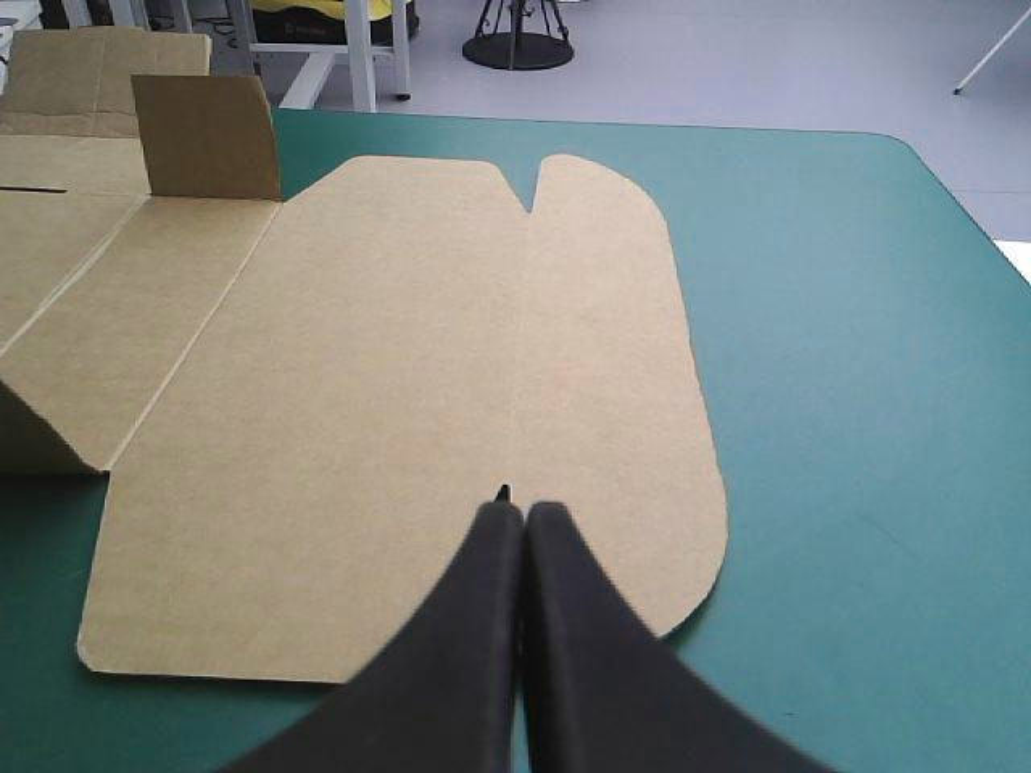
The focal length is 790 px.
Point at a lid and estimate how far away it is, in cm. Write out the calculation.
Position in the image: (451, 372)
Edges: (143, 421), (706, 416)
Apparent size = √((706 − 143)² + (421 − 416)²) = 563 px
Real size ≈ 27.3 cm
Distance from the camera = focal length × real size / apparent size = 790 × 27.3 / 563 = 38.3 cm
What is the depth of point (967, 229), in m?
0.58
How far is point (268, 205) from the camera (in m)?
0.55
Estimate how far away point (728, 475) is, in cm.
37.5
